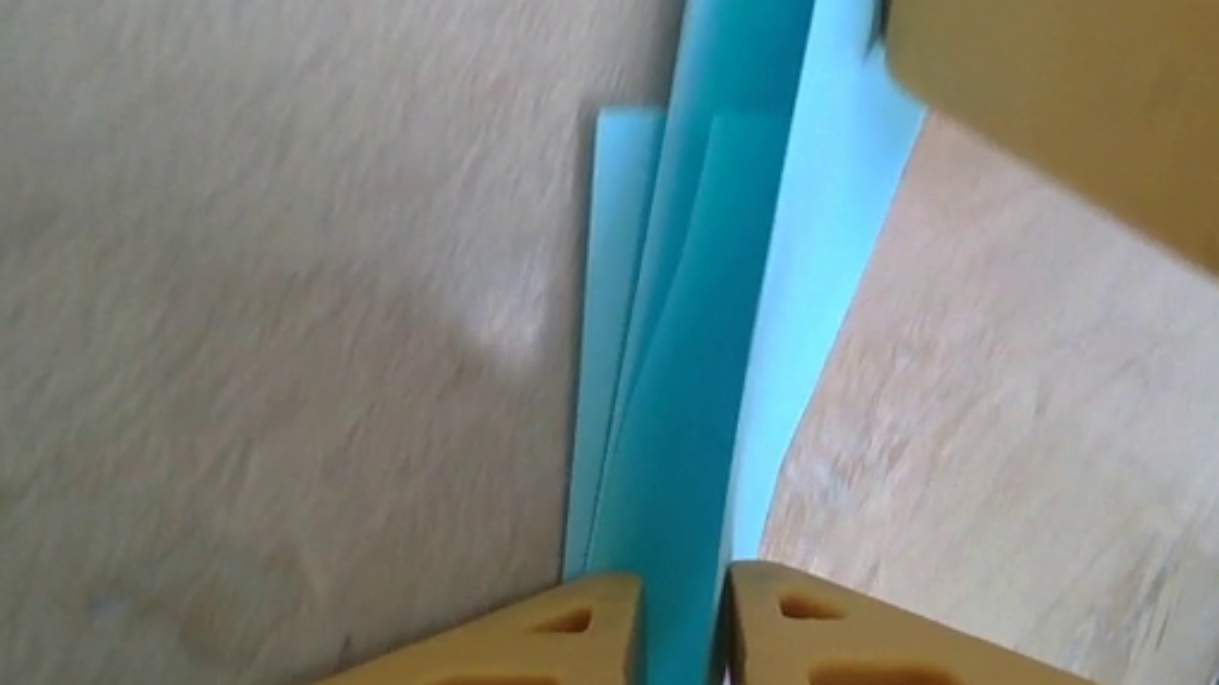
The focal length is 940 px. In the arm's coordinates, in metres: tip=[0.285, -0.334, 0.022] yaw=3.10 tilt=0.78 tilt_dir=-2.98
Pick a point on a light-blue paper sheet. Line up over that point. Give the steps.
Light-blue paper sheet: at (741, 199)
Where the gripper would land: (678, 605)
Offset right in the picture: about 0.007 m
Offset up in the picture: about 0.040 m
Picture right, in the arm's axes = (cos(yaw), sin(yaw)) = (cos(3.10), sin(3.10)) = (-0.999, 0.042)
Picture up, in the arm's axes = (-sin(yaw), cos(yaw)) = (-0.042, -0.999)
Move = offset right * picture right + offset up * picture up = 0.007 * (-0.999, 0.042) + 0.040 * (-0.042, -0.999) = (-0.009, -0.040) m
New position = tip + move = (0.285, -0.334) + (-0.009, -0.040) = (0.276, -0.374) m
Length of the move = sqrt((-0.009)^2 + (-0.040)^2) = 0.041 m
Lined up already (within 0.02 m)? 0.041 >= 0.02, so no
